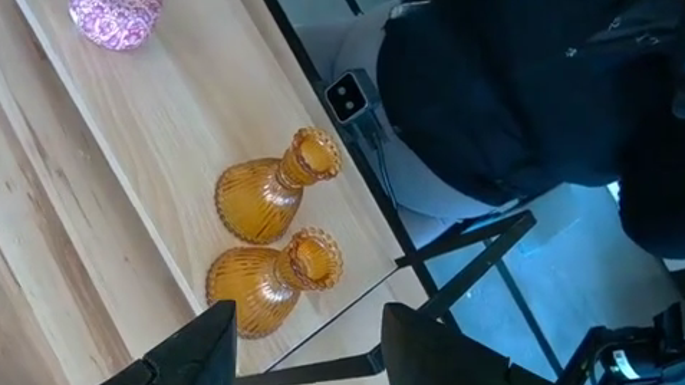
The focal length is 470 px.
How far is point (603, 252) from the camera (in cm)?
275.9
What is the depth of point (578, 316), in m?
2.37
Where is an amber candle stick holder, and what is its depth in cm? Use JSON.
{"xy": [262, 184], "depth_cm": 34.5}
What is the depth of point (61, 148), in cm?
36.1
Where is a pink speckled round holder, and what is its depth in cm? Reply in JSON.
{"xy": [115, 15], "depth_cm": 32.5}
